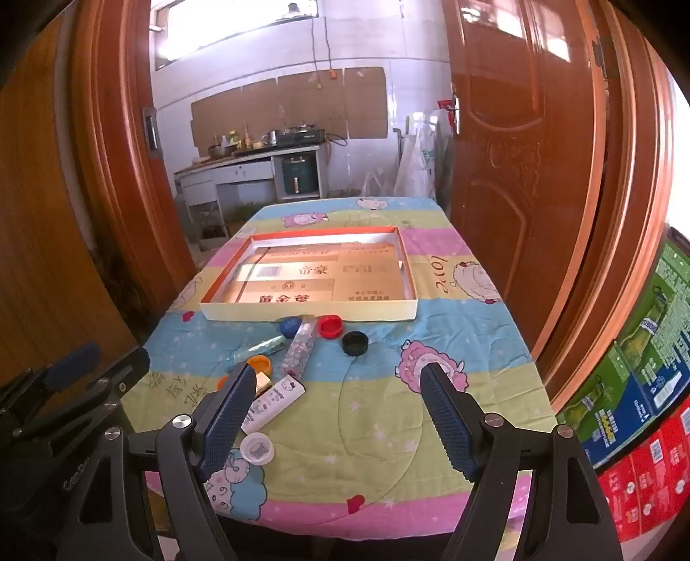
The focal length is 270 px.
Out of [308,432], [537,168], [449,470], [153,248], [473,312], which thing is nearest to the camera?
[449,470]

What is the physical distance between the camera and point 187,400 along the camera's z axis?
249mm

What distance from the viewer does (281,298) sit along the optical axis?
38.9cm

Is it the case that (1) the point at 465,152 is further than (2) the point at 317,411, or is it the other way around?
(1) the point at 465,152

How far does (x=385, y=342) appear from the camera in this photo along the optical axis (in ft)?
1.00

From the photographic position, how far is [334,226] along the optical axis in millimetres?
600

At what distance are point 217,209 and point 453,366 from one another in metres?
2.18

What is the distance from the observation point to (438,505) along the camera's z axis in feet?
0.50

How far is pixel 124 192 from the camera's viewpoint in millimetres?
286

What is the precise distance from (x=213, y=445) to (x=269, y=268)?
15.78 inches

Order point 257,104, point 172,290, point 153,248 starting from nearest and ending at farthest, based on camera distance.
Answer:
point 153,248, point 172,290, point 257,104

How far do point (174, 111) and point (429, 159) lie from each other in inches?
95.80

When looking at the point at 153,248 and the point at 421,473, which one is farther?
the point at 153,248

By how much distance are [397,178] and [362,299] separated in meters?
1.58

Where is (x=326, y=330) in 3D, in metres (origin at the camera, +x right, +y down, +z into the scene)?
(-0.017, 0.043, 0.324)

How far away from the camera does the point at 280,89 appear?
5.612 feet

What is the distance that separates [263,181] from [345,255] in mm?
1861

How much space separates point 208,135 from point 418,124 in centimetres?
189.0

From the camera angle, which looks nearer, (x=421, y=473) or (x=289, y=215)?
(x=421, y=473)

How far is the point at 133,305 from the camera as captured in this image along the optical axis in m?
0.33

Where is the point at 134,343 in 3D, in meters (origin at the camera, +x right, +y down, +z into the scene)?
(-0.327, 0.076, 0.325)

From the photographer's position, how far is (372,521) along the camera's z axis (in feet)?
0.49

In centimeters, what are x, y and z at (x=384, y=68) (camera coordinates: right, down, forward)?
(35.9, -184.8, 155.9)
